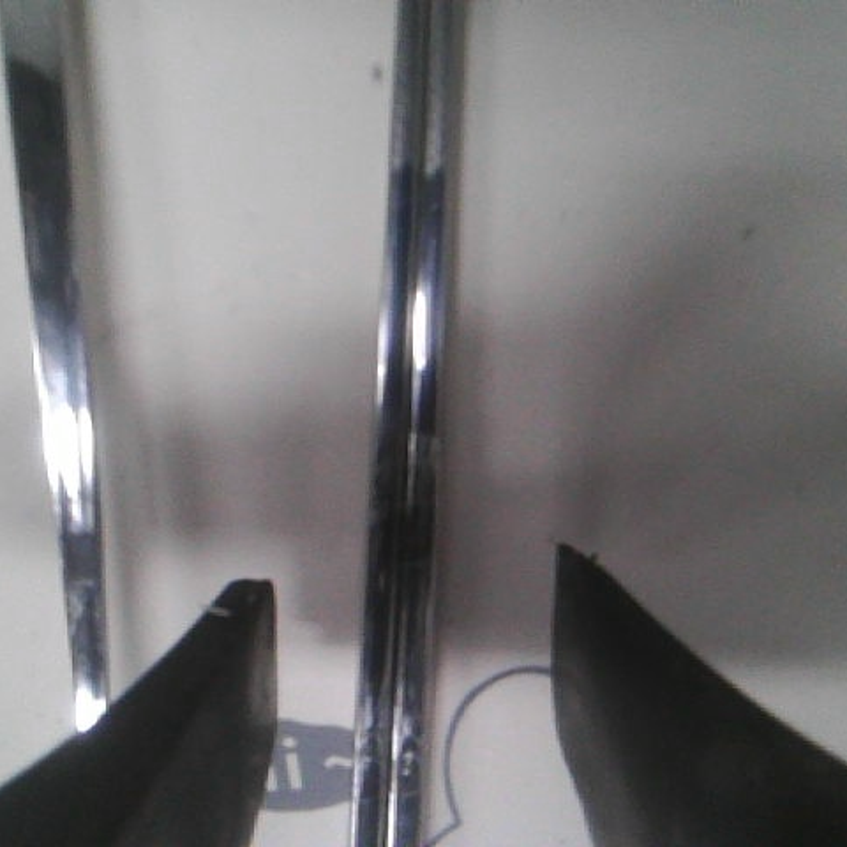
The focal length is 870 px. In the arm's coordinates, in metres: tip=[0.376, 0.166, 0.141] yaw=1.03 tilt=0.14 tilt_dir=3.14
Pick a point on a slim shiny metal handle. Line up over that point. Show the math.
Slim shiny metal handle: pixel (22, 62)
Going straight down, the gripper lands at: (432, 575)
Gap right in the image ≈ -0.053 m
Gap up in the image ≈ 0.077 m
Image right, in the arm's axes = (cos(yaw), sin(yaw)) = (cos(1.03), sin(1.03)) = (0.515, 0.857)
Image up, in the arm's axes = (-sin(yaw), cos(yaw)) = (-0.857, 0.515)
Move = gap right × image right + gap up × image up = -0.053 × (0.515, 0.857) + 0.077 × (-0.857, 0.515) = (-0.093, -0.006) m
New position = tip + move = (0.376, 0.166) + (-0.093, -0.006) = (0.283, 0.160) m
Length of the move = √((-0.093)² + (-0.006)²) = 0.093 m
Lined up before moving (within 0.02 m)? 0.093 ≥ 0.02, so no
